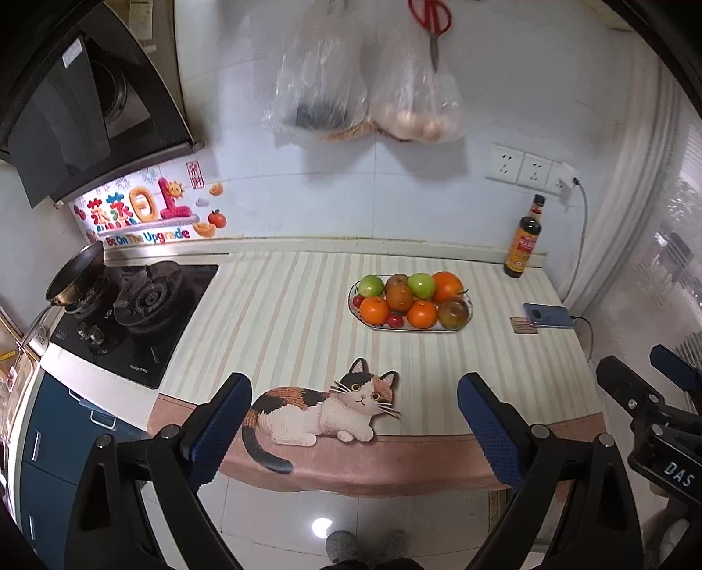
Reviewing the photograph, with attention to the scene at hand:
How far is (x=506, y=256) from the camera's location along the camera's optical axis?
695 mm

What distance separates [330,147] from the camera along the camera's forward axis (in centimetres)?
53.0

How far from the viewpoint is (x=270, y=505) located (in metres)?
0.858

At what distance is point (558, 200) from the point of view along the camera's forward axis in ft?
1.780

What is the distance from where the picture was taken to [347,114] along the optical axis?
41.0 cm

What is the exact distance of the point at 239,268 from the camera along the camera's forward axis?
0.703 meters

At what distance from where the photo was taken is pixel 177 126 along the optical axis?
1.330 feet

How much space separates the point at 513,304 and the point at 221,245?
839 mm

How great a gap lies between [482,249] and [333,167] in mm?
460

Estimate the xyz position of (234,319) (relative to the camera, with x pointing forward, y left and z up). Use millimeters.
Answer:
(580, 276, -50)

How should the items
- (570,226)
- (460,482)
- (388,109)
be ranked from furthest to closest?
(570,226) → (388,109) → (460,482)

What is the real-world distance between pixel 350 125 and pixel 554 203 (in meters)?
0.571

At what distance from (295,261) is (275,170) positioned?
25.0cm

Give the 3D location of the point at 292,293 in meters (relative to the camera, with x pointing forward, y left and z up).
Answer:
(0.635, 0.145, 0.011)

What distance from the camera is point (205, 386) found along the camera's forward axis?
0.462 meters

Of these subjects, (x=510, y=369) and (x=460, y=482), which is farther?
(x=510, y=369)

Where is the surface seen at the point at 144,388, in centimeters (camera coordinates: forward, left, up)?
(44.1, 46.6, -20.2)

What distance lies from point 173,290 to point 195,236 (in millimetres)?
215

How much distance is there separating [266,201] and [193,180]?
0.228 m

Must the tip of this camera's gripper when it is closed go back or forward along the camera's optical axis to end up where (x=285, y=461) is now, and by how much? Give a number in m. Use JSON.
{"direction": "forward", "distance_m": 0.244}

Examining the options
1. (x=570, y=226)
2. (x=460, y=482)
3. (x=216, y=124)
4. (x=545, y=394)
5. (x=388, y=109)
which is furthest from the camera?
(x=570, y=226)

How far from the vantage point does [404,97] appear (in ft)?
1.175

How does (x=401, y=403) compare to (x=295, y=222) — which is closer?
(x=401, y=403)

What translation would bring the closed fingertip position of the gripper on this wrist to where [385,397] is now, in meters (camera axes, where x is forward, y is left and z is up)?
(0.328, -0.057, -0.144)

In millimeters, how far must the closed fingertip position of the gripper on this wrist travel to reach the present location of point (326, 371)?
385

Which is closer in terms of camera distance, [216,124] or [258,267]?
[216,124]

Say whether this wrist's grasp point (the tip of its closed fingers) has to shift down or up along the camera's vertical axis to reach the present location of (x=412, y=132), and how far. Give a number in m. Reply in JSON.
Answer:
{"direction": "up", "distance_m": 0.326}
